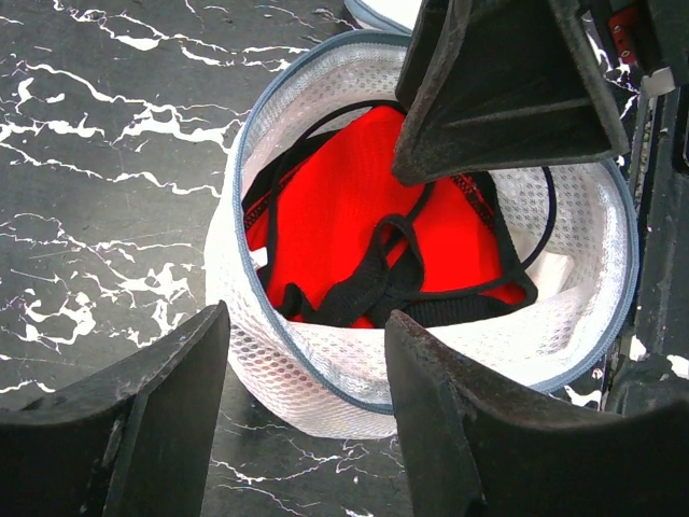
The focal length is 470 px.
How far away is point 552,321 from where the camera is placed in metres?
0.181

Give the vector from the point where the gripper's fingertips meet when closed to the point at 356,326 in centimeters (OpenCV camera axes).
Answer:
(1.8, 1.1, 6.3)

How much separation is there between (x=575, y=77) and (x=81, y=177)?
0.866 feet

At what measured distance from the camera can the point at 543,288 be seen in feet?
0.707

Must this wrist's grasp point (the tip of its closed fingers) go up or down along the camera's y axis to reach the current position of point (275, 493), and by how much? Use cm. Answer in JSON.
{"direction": "down", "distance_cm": 11.2}

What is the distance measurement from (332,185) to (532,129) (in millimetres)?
93

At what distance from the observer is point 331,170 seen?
0.716 feet

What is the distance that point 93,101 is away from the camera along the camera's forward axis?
0.282 metres

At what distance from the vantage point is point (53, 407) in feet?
0.223

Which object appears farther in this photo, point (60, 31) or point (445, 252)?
point (60, 31)

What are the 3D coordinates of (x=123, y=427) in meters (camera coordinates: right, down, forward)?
(-0.033, 0.025, 0.067)

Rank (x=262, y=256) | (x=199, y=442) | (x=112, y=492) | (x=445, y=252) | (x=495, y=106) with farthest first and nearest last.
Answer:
1. (x=445, y=252)
2. (x=262, y=256)
3. (x=495, y=106)
4. (x=199, y=442)
5. (x=112, y=492)

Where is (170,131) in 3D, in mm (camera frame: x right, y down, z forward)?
(-109, -80, 286)

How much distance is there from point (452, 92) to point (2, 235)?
10.39 inches

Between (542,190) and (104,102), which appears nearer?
(542,190)

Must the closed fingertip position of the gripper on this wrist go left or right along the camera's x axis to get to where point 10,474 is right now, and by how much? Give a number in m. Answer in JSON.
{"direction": "left", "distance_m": 0.022}

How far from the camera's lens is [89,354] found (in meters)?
0.255

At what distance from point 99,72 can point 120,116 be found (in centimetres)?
3.4

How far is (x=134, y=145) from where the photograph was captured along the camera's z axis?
281 mm

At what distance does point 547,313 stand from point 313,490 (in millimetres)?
165

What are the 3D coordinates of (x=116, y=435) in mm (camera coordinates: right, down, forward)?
(-33, 26, 64)

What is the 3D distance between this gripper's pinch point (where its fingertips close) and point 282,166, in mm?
87

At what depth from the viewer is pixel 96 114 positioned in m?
0.281

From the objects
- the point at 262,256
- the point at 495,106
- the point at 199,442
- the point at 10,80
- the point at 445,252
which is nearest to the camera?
the point at 199,442

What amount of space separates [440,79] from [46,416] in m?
0.131

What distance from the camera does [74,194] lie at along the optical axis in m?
0.270

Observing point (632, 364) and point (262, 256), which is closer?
point (262, 256)
